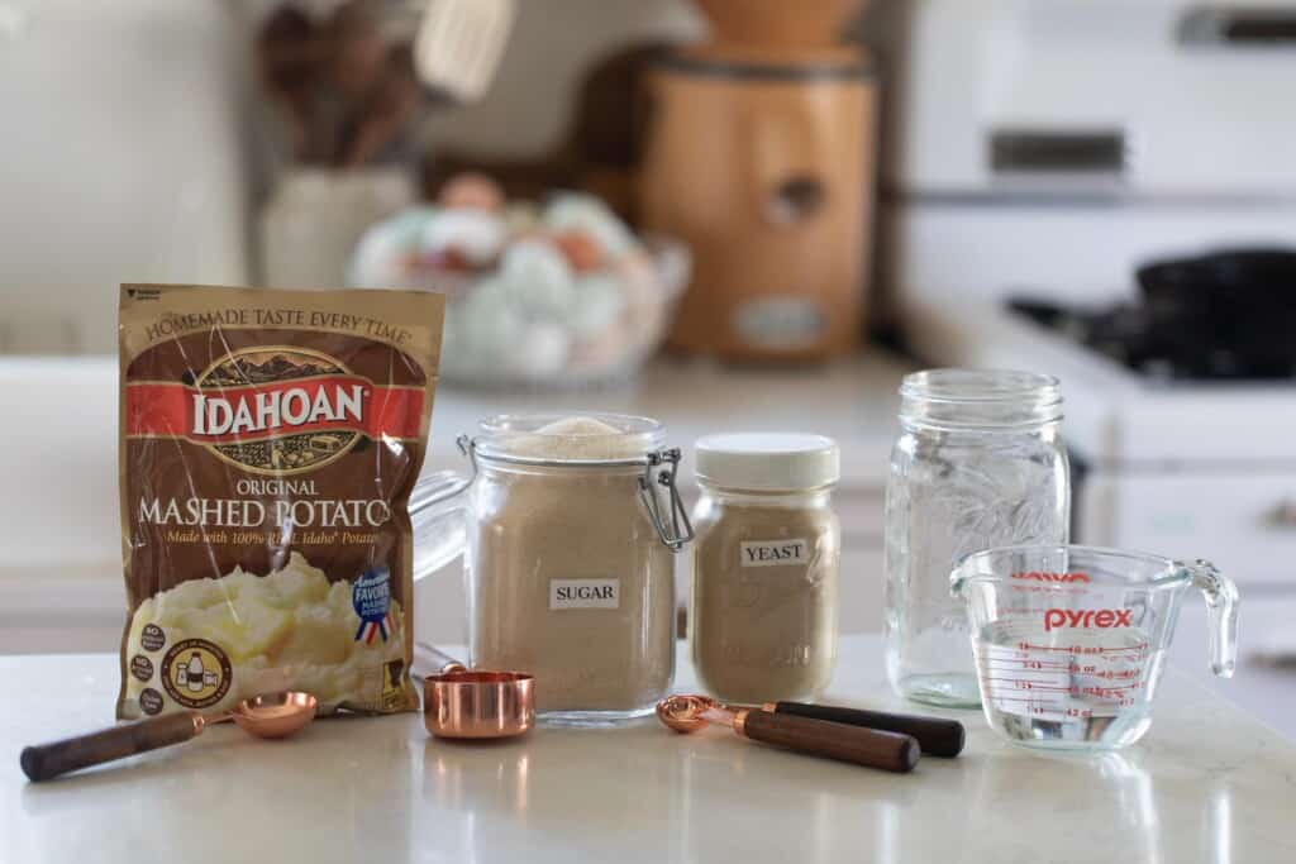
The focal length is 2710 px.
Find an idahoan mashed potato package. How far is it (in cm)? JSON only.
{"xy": [272, 491], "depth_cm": 134.6}
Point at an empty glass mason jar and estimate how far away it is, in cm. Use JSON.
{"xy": [963, 509], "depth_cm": 142.0}
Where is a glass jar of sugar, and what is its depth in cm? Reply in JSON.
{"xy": [563, 557], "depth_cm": 133.7}
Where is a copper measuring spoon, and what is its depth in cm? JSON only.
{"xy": [168, 733], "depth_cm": 130.8}
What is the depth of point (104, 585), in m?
2.18
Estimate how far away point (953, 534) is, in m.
1.42
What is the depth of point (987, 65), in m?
2.70
